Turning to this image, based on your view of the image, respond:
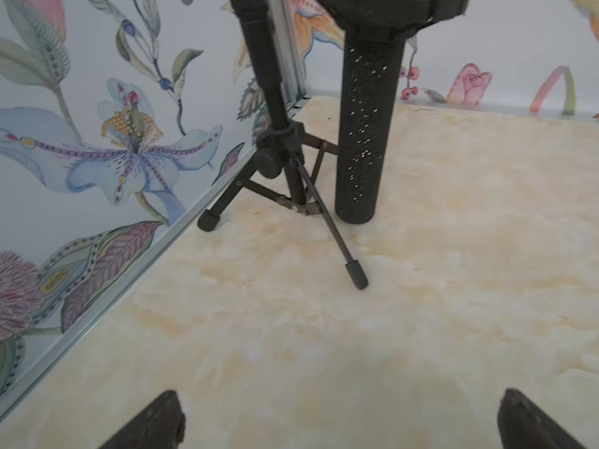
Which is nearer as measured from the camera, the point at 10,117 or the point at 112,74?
the point at 10,117

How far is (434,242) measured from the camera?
262 millimetres

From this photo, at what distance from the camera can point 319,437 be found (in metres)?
0.19

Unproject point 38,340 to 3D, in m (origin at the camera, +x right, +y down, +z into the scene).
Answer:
(-0.235, 0.100, 0.331)

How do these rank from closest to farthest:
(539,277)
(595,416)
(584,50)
(595,416) → (539,277) → (584,50)

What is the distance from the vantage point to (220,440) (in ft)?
0.66

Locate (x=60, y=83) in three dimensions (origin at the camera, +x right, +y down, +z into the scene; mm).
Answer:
(-201, -113, 307)

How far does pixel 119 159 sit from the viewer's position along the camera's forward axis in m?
0.36

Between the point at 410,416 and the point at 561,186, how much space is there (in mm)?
244

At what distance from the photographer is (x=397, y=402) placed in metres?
0.19

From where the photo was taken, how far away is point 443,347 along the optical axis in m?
0.20

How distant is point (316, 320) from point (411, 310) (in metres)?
0.07

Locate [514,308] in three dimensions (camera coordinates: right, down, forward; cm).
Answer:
(15.1, 5.5, 20.9)

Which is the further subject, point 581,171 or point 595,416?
point 581,171

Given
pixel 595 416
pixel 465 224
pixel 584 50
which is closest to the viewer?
pixel 595 416

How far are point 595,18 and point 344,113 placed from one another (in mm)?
316

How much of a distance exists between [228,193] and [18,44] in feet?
0.61

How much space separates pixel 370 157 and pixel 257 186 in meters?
0.10

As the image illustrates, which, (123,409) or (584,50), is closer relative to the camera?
(123,409)

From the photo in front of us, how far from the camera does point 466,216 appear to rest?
0.27 meters

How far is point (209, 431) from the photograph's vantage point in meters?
0.20

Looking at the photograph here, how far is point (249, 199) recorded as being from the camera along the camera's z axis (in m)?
0.35

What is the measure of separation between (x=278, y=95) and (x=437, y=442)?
9.02 inches
